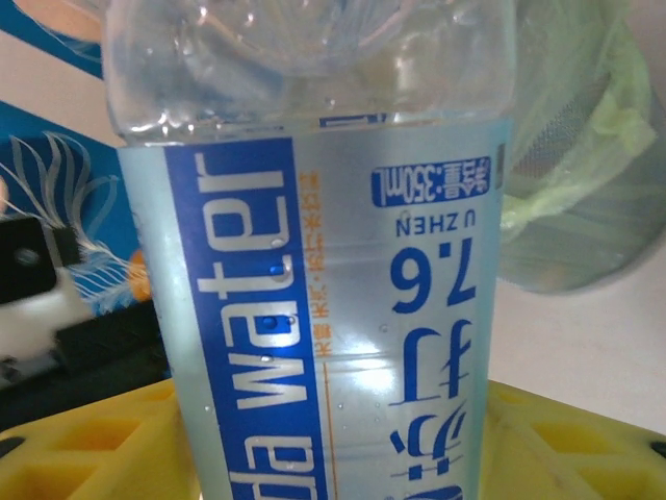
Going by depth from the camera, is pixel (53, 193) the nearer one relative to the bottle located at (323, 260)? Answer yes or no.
no
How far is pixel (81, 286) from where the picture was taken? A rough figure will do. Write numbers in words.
twenty-six inches
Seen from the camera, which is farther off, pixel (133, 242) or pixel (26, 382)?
pixel (133, 242)
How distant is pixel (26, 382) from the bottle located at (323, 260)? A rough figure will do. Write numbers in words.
eight inches
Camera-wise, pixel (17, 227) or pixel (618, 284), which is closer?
pixel (17, 227)
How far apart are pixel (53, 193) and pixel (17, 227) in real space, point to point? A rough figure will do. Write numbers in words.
twenty-one inches
